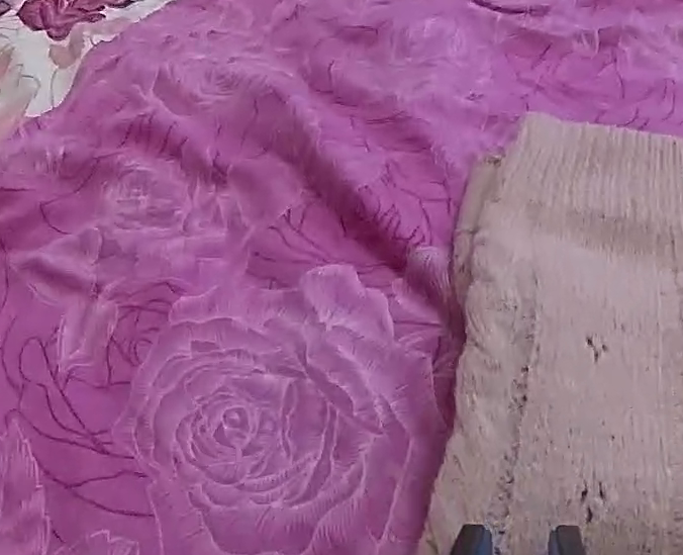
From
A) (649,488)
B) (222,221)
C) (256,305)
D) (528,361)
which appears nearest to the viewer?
(649,488)

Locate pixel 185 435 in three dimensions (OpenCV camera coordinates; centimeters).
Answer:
(-5.1, 4.8, 23.3)

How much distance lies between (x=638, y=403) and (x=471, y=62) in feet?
0.77

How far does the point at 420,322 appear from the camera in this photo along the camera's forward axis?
258 mm

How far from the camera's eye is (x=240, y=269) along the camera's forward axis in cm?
28.6

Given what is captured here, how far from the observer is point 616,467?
182mm

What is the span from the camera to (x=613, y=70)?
0.38 meters

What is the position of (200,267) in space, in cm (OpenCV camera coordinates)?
(-5.5, -0.5, 28.9)

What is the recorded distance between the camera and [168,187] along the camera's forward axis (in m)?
0.33

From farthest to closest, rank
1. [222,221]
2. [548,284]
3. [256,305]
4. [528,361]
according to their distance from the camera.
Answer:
[222,221], [256,305], [548,284], [528,361]

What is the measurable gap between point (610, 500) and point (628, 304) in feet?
0.25

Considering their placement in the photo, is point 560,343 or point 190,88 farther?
point 190,88

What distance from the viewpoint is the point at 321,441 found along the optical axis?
22.6 centimetres

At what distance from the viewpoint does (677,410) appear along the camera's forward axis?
0.20m

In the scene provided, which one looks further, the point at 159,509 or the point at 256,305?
the point at 256,305

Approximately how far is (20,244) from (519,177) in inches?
8.52

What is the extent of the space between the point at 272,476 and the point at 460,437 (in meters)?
0.06

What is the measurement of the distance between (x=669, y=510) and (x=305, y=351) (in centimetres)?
12.8

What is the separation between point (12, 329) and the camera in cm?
28.3

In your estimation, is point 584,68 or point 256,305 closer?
point 256,305

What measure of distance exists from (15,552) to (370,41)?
0.30 meters

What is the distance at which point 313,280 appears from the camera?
27.5cm

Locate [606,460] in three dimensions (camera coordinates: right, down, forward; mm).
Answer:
(68, 47, 184)
